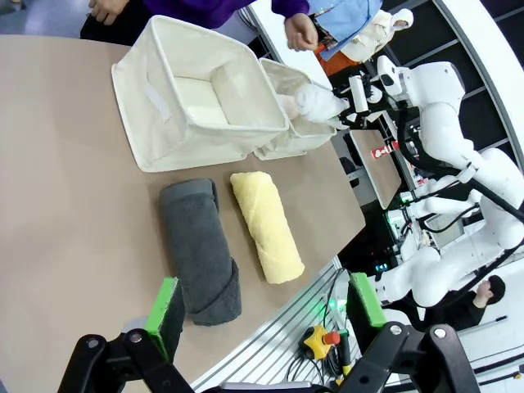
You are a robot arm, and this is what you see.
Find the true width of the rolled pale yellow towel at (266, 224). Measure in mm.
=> 75 millimeters
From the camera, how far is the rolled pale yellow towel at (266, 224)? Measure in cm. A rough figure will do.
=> 54 centimeters
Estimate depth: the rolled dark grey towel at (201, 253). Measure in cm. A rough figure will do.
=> 39 centimeters
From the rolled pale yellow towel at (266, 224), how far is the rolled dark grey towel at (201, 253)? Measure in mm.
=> 178 millimeters
